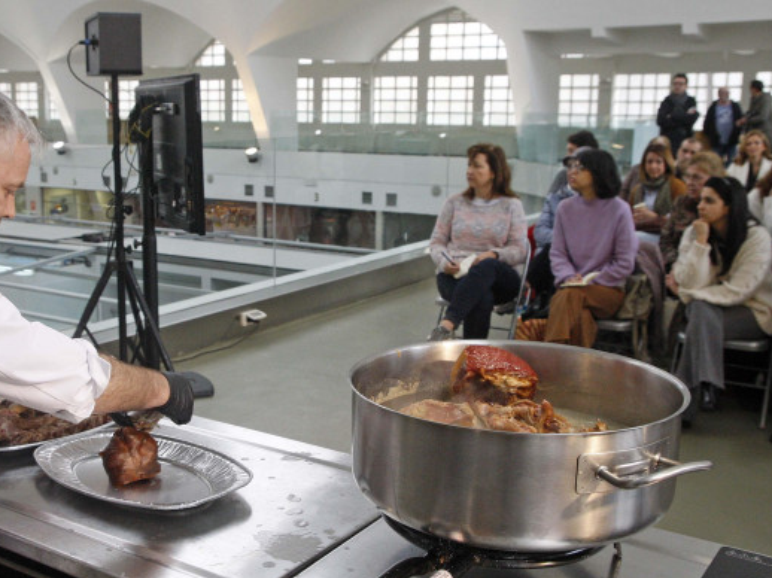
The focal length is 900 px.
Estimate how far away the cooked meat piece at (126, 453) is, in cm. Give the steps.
Opposite edges: (129, 425), (129, 487)
Physical size ≈ 12.9 cm
Size in pixels = 487 − 425 = 62 px
Depth = focal length × physical size / size in pixels = 900 × 12.9 / 62 = 187.3 cm
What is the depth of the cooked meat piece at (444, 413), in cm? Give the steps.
Opposite edges: (399, 410), (479, 419)
Physical size ≈ 13.7 cm
Size in pixels = √((479 − 399)² + (419 − 410)²) = 81 px
Depth = focal length × physical size / size in pixels = 900 × 13.7 / 81 = 152.2 cm
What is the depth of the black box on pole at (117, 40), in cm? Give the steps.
Opposite edges: (113, 12), (113, 76)
Physical size ≈ 27.1 cm
Size in pixels = 76 − 12 = 64 px
Depth = focal length × physical size / size in pixels = 900 × 27.1 / 64 = 381.1 cm
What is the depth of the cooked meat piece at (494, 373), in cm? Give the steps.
Opposite edges: (453, 370), (538, 380)
Physical size ≈ 16.2 cm
Size in pixels = √((538 − 453)² + (380 − 370)²) = 86 px
Depth = focal length × physical size / size in pixels = 900 × 16.2 / 86 = 169.5 cm
